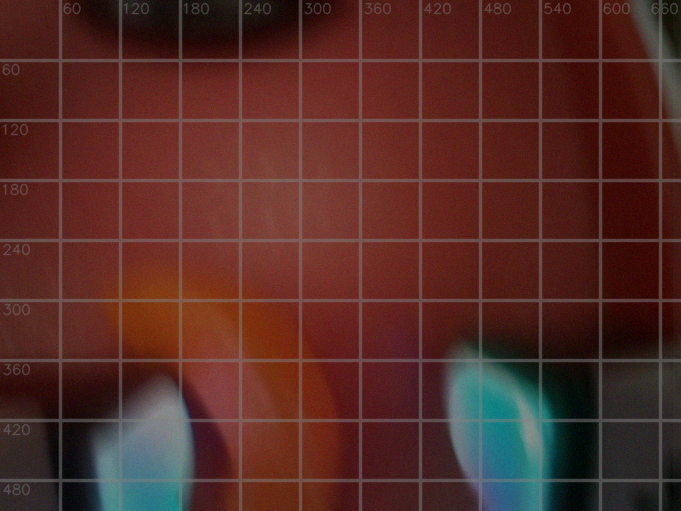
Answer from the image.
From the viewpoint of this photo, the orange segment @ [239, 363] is 64 mm away.
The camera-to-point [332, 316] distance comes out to 79 mm.
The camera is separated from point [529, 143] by 86 mm.
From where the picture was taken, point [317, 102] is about 84 mm away.
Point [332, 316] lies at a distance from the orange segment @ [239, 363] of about 24 mm.
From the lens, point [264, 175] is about 81 mm away.
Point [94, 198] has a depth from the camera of 77 mm.
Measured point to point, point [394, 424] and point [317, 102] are 77 mm apart.
